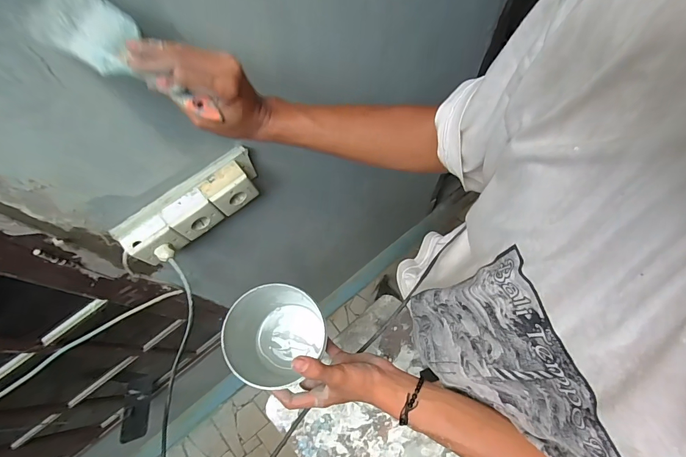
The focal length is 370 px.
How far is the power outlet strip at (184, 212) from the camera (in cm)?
74.7
